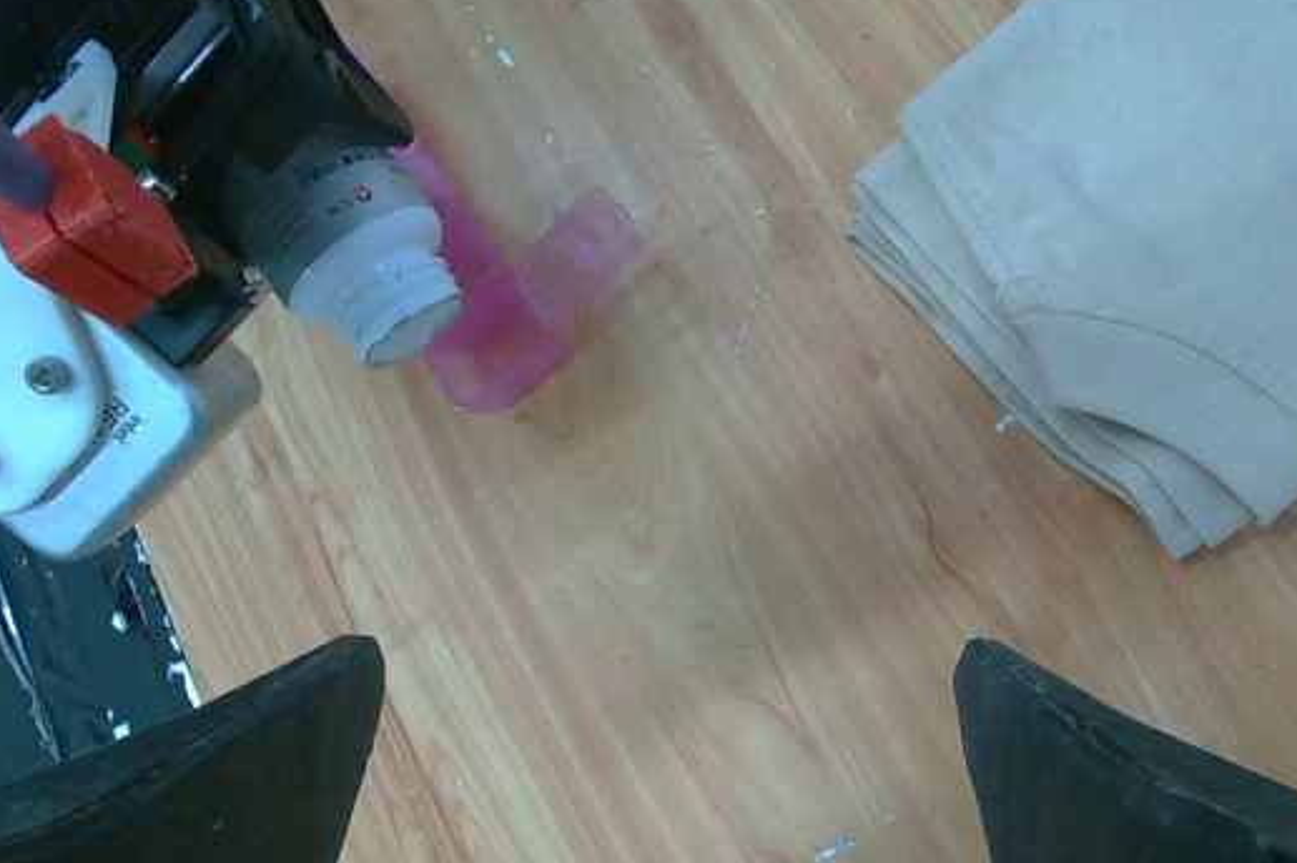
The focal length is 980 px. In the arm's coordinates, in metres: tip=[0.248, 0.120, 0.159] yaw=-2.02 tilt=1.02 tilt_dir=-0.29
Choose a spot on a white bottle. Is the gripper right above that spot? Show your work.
White bottle: at (339, 229)
Spot straight below the gripper: (810, 670)
Gap right in the image ≈ -0.114 m
Gap up in the image ≈ 0.117 m
Image right, in the arm's axes = (cos(yaw), sin(yaw)) = (cos(-2.02), sin(-2.02)) = (-0.434, -0.901)
Image up, in the arm's axes = (-sin(yaw), cos(yaw)) = (0.901, -0.434)
Move = gap right × image right + gap up × image up = -0.114 × (-0.434, -0.901) + 0.117 × (0.901, -0.434) = (0.155, 0.052) m
New position = tip + move = (0.248, 0.120) + (0.155, 0.052) = (0.403, 0.172) m
Distance to move = √(0.155² + 0.052²) = 0.163 m
Lined up (within 0.02 m)? 0.163 ≥ 0.02, so no
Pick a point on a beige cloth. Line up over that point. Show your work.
Beige cloth: at (1202, 211)
Spot straight below the gripper: (810, 670)
Gap right in the image ≈ 0.109 m
Gap up in the image ≈ 0.116 m
Image right, in the arm's axes = (cos(yaw), sin(yaw)) = (cos(-2.02), sin(-2.02)) = (-0.434, -0.901)
Image up, in the arm's axes = (-sin(yaw), cos(yaw)) = (0.901, -0.434)
Move = gap right × image right + gap up × image up = 0.109 × (-0.434, -0.901) + 0.116 × (0.901, -0.434) = (0.057, -0.149) m
New position = tip + move = (0.248, 0.120) + (0.057, -0.149) = (0.305, -0.029) m
Distance to move = √(0.057² + (-0.149)²) = 0.160 m
Lined up to begin with (within 0.02 m)? 0.160 ≥ 0.02, so no
